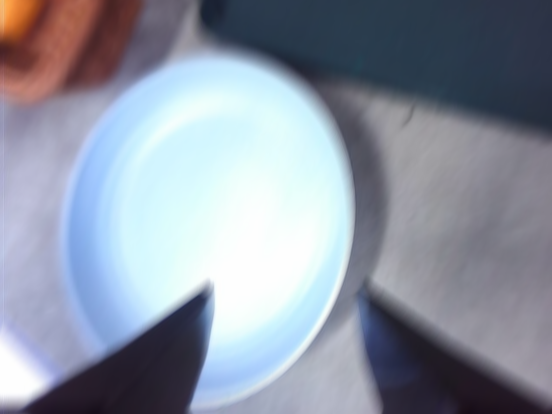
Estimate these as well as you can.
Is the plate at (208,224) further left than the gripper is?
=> yes
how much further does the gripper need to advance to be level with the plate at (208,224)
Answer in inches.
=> around 4.9 inches
